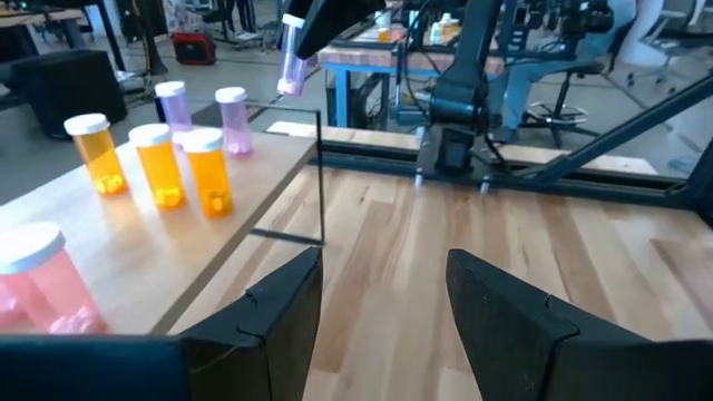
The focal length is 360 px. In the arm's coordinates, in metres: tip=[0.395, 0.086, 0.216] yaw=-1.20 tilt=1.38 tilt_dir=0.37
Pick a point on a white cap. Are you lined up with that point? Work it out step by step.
White cap: pixel (33, 241)
Where the gripper would land, going straight down: below the picture
Error right in the picture: about -0.151 m
Error up in the picture: about 0.039 m
Picture right, in the arm's axes = (cos(yaw), sin(yaw)) = (cos(-1.20), sin(-1.20)) = (0.362, -0.932)
Picture up, in the arm's axes = (-sin(yaw), cos(yaw)) = (0.932, 0.362)
Move = error right * picture right + error up * picture up = -0.151 * (0.362, -0.932) + 0.039 * (0.932, 0.362) = (-0.018, 0.155) m
Target = tip + move = (0.395, 0.086) + (-0.018, 0.155) = (0.377, 0.241) m
Distance to move = sqrt((-0.018)^2 + 0.155^2) = 0.156 m
Lined up (within 0.02 m)? 0.156 >= 0.02, so no
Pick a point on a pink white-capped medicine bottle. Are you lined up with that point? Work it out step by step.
Pink white-capped medicine bottle: pixel (231, 96)
Where the gripper would land, going straight down: below the picture
Error right in the picture: about -0.128 m
Error up in the picture: about 0.253 m
Picture right, in the arm's axes = (cos(yaw), sin(yaw)) = (cos(-1.20), sin(-1.20)) = (0.362, -0.932)
Picture up, in the arm's axes = (-sin(yaw), cos(yaw)) = (0.932, 0.362)
Move = error right * picture right + error up * picture up = -0.128 * (0.362, -0.932) + 0.253 * (0.932, 0.362) = (0.189, 0.211) m
Target = tip + move = (0.395, 0.086) + (0.189, 0.211) = (0.584, 0.297) m
Distance to move = sqrt(0.189^2 + 0.211^2) = 0.283 m
Lined up (within 0.02 m)? 0.283 >= 0.02, so no
